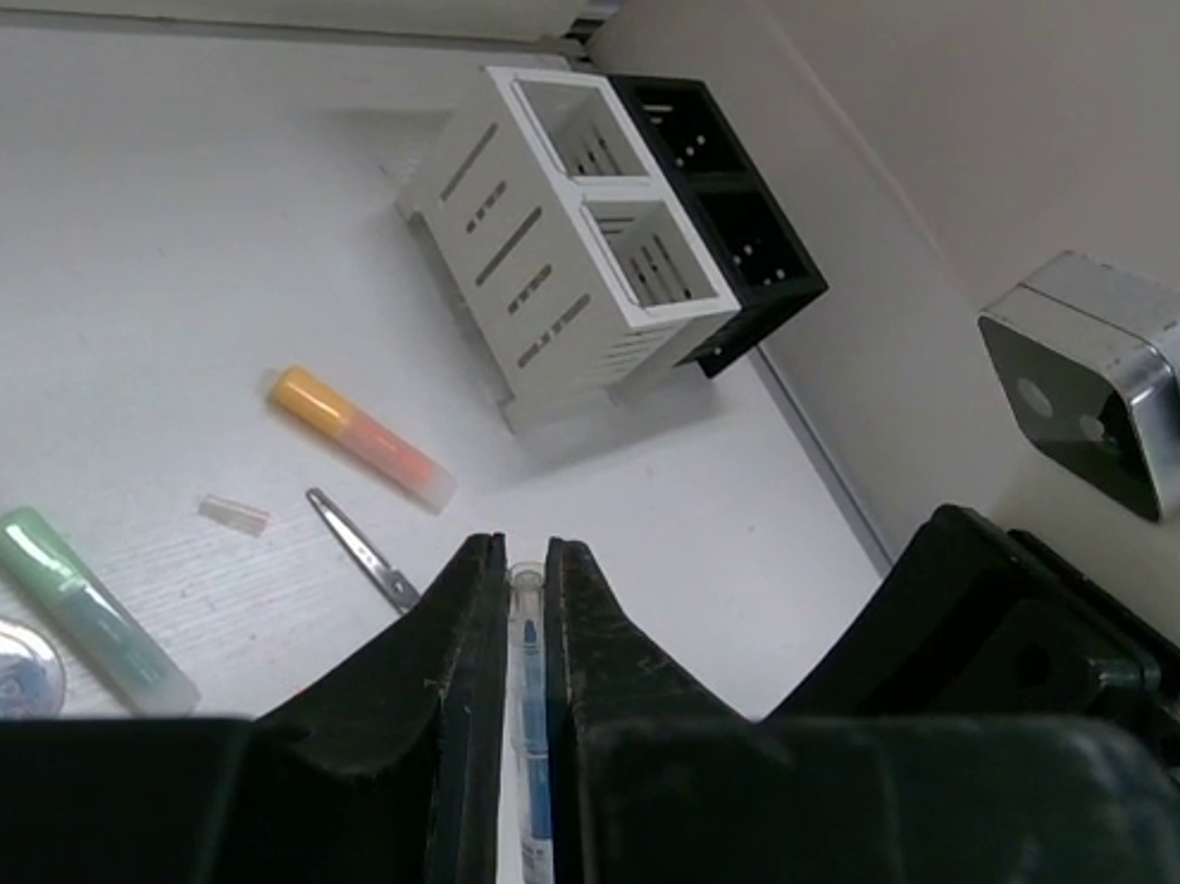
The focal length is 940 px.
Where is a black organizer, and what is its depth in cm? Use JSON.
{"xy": [733, 208], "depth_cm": 66.9}
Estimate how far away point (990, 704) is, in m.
0.174
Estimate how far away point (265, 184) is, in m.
0.592
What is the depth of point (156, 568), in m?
0.446
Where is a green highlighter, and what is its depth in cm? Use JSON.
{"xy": [22, 542], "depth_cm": 40.5}
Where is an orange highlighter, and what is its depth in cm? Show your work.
Pixel: (303, 394)
Edge pixels: (278, 378), (450, 494)
Size in the image = sqrt((450 - 278)**2 + (494 - 378)**2) = 207 px
Physical size ~ 11.9 cm
Distance from the camera = focal length * physical size / size in the image = 940 * 11.9 / 207 = 54.0 cm
